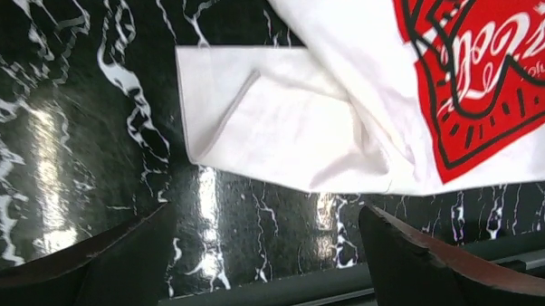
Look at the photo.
[request] What distance is the folded sleeve located at (280, 120) from the robot's fingertips? No need to be exact. Reply in plain English.
[reply] The folded sleeve located at (280, 120) is located 16 cm from the end effector's fingertips.
